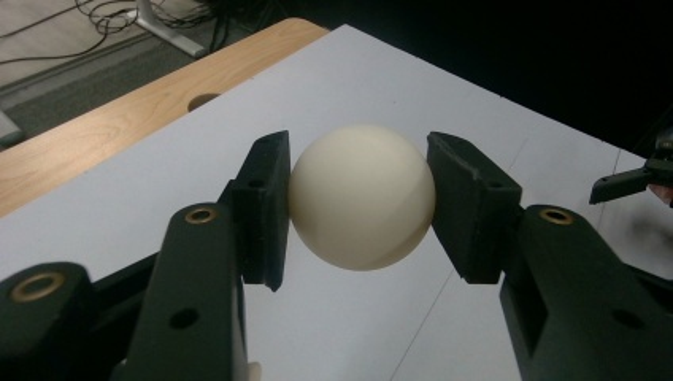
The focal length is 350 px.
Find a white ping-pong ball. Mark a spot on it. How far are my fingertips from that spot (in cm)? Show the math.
Where the fingertips would meet: at (351, 175), depth ≈ 10.8 cm
White ping-pong ball: at (361, 196), depth ≈ 9.7 cm
Ahead = object depth − fingertip depth = 9.7 − 10.8 = -1.1 cm
Right of the fingertips ≈ 0.2 cm
Down from the fingertips ≈ 0.6 cm
Total distance = √(ahead² + right² + down²) = √((-1.1)² + 0.2² + 0.6²) = 1.3 cm
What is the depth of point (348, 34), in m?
0.503
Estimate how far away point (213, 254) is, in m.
0.065
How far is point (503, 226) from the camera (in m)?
0.083
